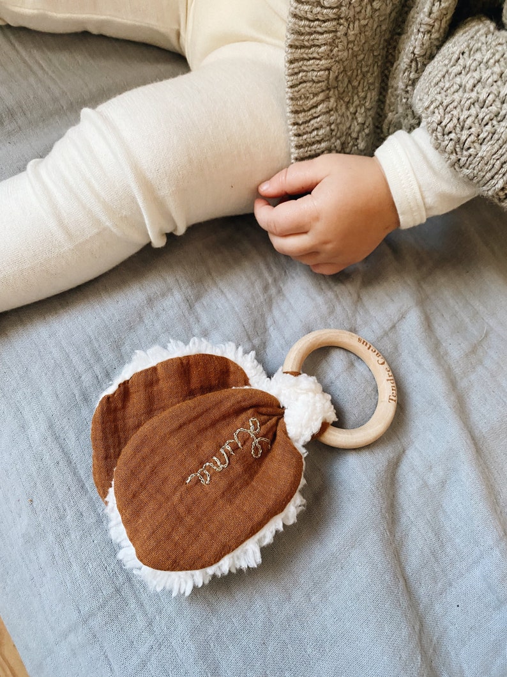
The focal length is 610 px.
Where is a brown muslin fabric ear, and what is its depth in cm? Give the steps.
Location: (205, 477)
Edge pixels: (131, 542), (281, 410)
Size in the image = sqrt((281 - 131)^2 + (542 - 410)^2) = 200 px
Actual size: about 10.8 cm
Distance = focal length * actual size / size in the image = 610 * 10.8 / 200 = 32.9 cm
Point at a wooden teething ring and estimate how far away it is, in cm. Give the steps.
Location: (373, 367)
Edge pixels: (321, 329), (379, 436)
Size in the image = sqrt((379 - 321)^2 + (436 - 329)^2) = 122 px
Actual size: about 7.4 cm
Distance = focal length * actual size / size in the image = 610 * 7.4 / 122 = 37.0 cm
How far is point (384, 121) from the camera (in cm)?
40.9
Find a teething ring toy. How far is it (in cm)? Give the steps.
Location: (215, 454)
Edge pixels: (110, 529), (366, 342)
Size in the image = sqrt((366 - 110)^2 + (529 - 342)^2) = 317 px
Actual size: about 17.5 cm
Distance = focal length * actual size / size in the image = 610 * 17.5 / 317 = 33.7 cm
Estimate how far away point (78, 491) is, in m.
0.35
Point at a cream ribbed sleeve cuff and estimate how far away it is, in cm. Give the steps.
Location: (421, 177)
Edge pixels: (389, 137), (447, 211)
Size in the image = sqrt((447 - 389)^2 + (211 - 137)^2) = 94 px
Actual size: about 5.7 cm
Distance = focal length * actual size / size in the image = 610 * 5.7 / 94 = 37.0 cm
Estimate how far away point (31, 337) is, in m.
0.37
